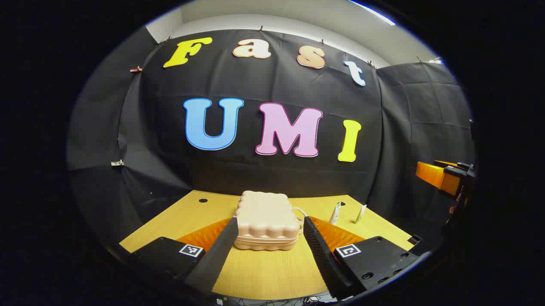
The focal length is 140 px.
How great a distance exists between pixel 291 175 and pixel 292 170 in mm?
36

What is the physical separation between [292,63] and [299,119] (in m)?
0.467

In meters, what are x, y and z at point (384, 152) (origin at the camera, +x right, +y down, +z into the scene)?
(0.851, -0.009, 0.789)

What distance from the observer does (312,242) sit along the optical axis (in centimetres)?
9.8

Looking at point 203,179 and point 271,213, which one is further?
point 203,179

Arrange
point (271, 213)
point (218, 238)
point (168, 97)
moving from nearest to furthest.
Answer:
point (218, 238) → point (271, 213) → point (168, 97)

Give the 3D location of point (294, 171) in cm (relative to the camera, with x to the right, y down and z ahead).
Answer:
(13.0, 11.9, 78.3)

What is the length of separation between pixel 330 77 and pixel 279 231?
102.2cm

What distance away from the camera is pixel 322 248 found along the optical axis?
2.96 inches

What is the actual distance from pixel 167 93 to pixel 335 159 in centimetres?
119.6

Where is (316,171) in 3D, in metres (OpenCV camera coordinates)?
(0.263, 0.129, 0.794)

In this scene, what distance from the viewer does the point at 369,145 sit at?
80.3 cm

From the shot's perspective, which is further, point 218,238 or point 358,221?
point 358,221

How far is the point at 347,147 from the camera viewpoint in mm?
784

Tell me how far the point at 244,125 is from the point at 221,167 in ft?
0.962

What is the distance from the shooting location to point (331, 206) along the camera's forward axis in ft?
2.385

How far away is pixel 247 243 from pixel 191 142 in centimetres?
63.7

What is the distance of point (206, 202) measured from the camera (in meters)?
0.657

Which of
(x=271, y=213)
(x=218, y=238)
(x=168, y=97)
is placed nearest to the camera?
(x=218, y=238)

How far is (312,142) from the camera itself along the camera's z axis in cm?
74.6

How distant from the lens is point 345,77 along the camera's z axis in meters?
0.767

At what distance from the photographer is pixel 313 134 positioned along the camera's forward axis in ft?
2.427

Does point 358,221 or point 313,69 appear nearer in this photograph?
point 358,221
